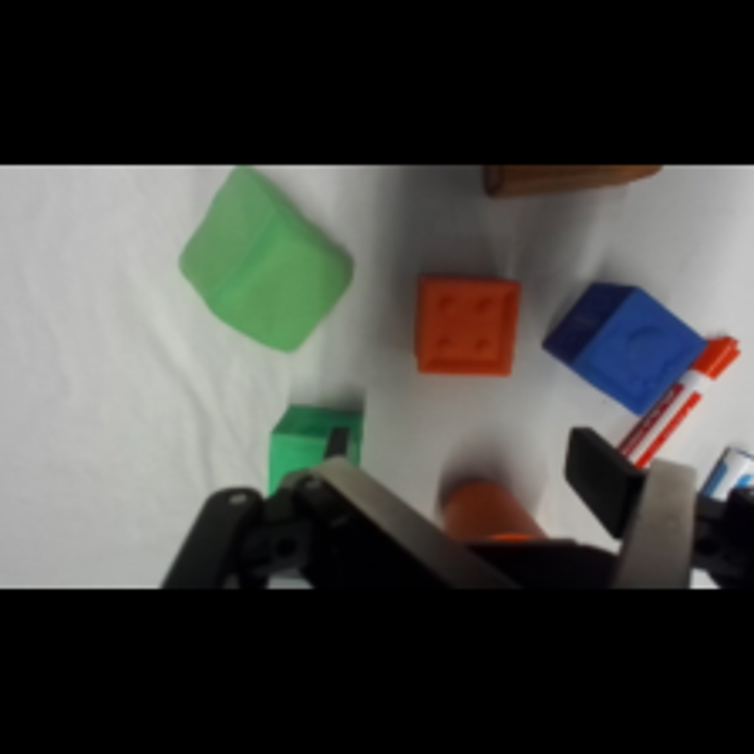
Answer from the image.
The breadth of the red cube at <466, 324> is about 2.3 inches.
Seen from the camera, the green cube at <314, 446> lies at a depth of 10.2 inches.
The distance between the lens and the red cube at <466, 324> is 9.5 inches.
